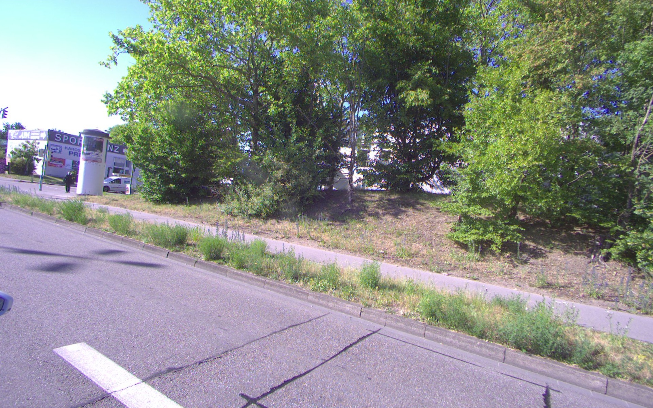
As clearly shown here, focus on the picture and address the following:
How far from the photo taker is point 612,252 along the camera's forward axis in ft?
25.9

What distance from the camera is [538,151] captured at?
8110 mm

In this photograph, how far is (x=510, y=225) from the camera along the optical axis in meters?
10.9

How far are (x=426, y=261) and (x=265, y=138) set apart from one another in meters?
10.4

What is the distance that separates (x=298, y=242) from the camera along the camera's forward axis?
1125 cm

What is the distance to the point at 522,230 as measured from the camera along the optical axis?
30.6 ft

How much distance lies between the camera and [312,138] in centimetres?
1814

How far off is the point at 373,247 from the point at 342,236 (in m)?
1.59

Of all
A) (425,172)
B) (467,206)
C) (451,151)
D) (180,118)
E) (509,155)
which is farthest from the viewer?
(425,172)

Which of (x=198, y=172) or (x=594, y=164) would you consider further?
(x=198, y=172)

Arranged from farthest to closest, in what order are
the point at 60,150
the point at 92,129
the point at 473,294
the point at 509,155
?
the point at 60,150, the point at 92,129, the point at 509,155, the point at 473,294

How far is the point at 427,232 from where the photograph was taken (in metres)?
11.4

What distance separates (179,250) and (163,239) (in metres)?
0.61

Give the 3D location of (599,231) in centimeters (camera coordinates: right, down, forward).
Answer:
(814, 52, 1006)

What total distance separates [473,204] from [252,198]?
28.1ft

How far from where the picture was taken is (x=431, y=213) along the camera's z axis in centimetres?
1273

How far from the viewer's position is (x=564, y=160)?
9585 millimetres

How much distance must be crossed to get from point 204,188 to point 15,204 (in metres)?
7.22

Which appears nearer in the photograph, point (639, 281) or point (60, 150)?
point (639, 281)

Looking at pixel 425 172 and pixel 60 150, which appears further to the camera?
pixel 60 150

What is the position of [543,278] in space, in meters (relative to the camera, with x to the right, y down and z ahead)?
(5.03, 1.46, 7.82)

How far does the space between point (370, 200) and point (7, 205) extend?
14.6 meters

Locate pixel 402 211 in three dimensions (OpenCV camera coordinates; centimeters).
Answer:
(291, -5, 1312)
